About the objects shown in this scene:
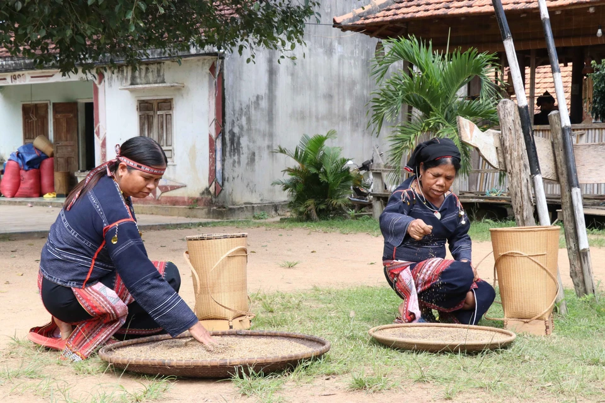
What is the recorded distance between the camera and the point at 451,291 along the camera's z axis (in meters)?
3.87

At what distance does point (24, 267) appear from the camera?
6672 millimetres

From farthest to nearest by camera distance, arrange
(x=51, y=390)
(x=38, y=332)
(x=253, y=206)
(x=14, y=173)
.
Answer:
(x=14, y=173) > (x=253, y=206) > (x=38, y=332) > (x=51, y=390)

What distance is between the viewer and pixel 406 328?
12.4 ft

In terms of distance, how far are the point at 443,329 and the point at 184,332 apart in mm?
1437

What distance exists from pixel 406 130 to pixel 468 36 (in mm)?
3123

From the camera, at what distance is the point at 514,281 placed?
159 inches

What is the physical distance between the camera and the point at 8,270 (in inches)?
255

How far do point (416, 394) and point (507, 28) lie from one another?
2.88 metres

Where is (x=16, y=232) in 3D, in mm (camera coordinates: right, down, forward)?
(-4003, 428, 9430)

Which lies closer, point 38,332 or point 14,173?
point 38,332

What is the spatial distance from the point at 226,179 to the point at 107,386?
32.2 feet

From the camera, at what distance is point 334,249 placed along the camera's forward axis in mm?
8375

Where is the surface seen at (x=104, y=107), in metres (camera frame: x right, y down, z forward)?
(-4.15, -1.97, 14.15)

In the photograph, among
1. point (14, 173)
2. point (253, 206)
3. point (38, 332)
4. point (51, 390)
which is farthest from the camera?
point (14, 173)

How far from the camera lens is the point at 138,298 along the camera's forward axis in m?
3.18

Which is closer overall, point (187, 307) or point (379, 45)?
point (187, 307)

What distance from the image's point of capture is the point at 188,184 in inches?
515

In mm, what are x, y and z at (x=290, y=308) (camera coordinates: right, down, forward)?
(-83, 760, 4793)

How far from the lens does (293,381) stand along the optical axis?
300 centimetres

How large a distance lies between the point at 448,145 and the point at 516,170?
0.89 m

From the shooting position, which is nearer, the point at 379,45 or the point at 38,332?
the point at 38,332

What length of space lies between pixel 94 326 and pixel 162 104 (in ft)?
34.0
